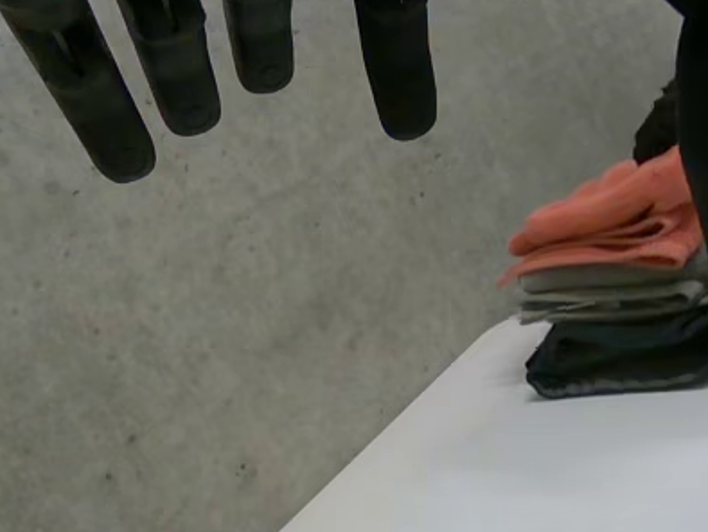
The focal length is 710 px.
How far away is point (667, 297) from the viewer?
0.552 meters

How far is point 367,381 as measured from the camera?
0.839m

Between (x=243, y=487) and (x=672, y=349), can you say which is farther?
(x=243, y=487)

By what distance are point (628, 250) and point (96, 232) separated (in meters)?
0.483

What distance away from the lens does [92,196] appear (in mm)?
695

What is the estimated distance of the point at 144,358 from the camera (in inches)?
26.93

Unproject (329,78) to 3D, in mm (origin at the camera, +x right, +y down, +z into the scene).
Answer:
(-29, -238, 924)

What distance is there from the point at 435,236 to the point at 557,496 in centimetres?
52.7

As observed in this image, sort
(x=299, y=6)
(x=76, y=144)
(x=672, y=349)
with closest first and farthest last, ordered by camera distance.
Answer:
(x=672, y=349) → (x=76, y=144) → (x=299, y=6)

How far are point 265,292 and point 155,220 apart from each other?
138 millimetres

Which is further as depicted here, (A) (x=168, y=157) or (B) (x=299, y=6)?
(B) (x=299, y=6)

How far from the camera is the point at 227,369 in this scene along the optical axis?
0.734 metres

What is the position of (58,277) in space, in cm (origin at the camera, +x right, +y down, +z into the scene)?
(-26.7, 1.2, 65.5)

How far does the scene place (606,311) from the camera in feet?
1.973

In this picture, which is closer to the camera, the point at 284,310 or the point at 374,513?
the point at 374,513

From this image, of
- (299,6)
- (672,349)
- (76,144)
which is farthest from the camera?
(299,6)

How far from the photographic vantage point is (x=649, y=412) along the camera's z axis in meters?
0.531

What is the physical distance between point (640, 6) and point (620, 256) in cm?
118.5

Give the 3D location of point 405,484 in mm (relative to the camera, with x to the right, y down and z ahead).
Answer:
(48, 206, 651)

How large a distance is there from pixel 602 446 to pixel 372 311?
39.7 centimetres

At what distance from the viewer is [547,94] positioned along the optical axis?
122.7 cm

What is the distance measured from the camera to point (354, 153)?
0.918 meters

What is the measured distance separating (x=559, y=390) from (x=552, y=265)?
116 millimetres
